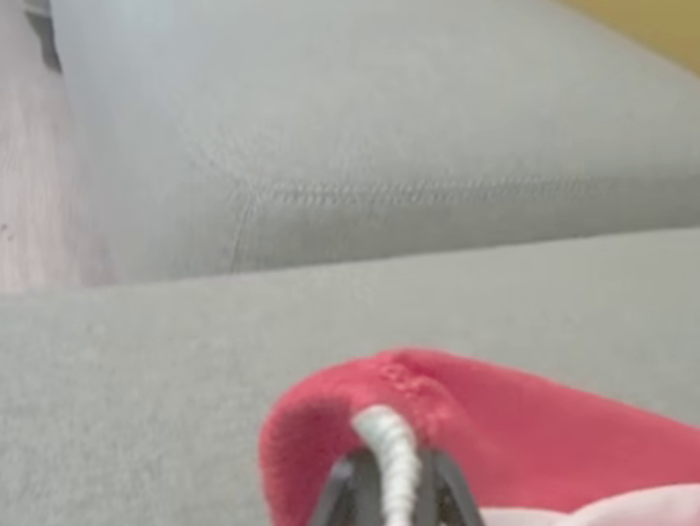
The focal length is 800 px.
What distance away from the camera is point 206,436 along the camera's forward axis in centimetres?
24.4

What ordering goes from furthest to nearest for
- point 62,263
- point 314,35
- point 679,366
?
point 62,263, point 314,35, point 679,366

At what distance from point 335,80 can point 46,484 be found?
45.7 centimetres

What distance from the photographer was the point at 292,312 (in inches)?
12.70

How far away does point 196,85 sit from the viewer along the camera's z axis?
24.99 inches

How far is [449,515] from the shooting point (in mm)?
91

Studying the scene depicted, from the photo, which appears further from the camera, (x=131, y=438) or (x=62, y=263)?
(x=62, y=263)

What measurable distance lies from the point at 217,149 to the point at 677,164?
13.73 inches

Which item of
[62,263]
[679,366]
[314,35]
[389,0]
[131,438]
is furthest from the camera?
[62,263]

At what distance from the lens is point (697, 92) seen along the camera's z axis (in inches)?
30.23

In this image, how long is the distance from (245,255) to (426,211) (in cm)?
12.4

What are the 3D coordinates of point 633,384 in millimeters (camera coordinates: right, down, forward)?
(103, 43, 281)

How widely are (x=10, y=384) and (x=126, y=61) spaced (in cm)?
53.9

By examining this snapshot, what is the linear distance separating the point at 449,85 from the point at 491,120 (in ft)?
0.17

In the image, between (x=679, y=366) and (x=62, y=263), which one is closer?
(x=679, y=366)

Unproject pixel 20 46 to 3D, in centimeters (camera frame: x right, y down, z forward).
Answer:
(-68.0, -43.9, 178.4)

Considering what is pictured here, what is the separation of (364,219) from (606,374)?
0.881 ft

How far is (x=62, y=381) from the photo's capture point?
26.9 cm

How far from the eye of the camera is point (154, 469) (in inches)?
8.99

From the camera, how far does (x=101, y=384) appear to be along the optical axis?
0.27 m

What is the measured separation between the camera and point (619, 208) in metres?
0.60

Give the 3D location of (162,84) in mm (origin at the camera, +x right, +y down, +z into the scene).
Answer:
(-145, -135, 662)
